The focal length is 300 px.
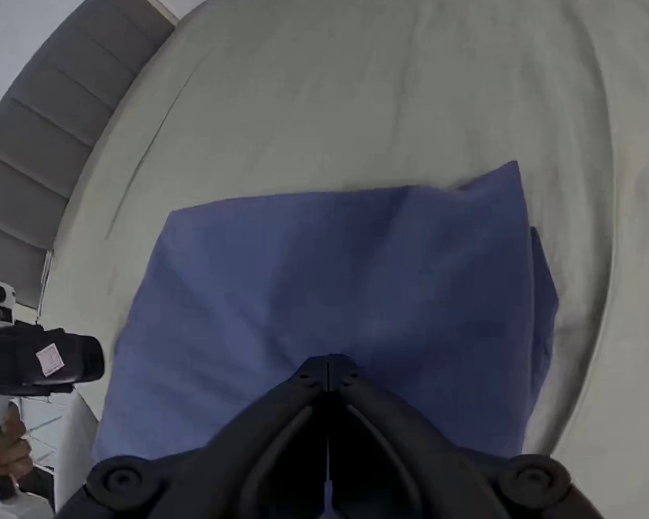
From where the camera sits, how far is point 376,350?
12.0 centimetres

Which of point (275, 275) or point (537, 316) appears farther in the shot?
point (275, 275)

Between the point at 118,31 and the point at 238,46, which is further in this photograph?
the point at 118,31

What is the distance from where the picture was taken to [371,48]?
18.8cm

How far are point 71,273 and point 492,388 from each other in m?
0.58

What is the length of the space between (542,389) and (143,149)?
48.1 cm

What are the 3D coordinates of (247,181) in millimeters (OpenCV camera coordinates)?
(-55, -55, 202)

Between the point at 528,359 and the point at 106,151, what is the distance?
749 millimetres

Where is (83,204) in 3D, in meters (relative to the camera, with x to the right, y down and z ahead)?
(-0.497, -0.103, 0.472)

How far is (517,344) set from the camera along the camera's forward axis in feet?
0.31

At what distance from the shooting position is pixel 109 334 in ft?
0.82

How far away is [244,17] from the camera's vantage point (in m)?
0.37

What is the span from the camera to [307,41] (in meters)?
0.24

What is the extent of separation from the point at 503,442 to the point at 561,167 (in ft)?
0.40

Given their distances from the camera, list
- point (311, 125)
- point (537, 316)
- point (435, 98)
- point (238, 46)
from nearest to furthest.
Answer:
point (537, 316)
point (435, 98)
point (311, 125)
point (238, 46)

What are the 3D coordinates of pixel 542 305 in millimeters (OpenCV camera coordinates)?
(84, 19, 94)

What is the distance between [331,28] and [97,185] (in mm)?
506

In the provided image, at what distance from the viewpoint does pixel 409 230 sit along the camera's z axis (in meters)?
0.13

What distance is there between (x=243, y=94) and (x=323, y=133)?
13.5cm

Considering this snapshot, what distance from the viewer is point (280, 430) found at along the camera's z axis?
0.215 feet

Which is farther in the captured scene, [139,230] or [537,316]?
[139,230]

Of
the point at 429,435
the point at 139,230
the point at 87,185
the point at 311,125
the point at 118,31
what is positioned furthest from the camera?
the point at 118,31

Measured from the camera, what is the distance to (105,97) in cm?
64.7
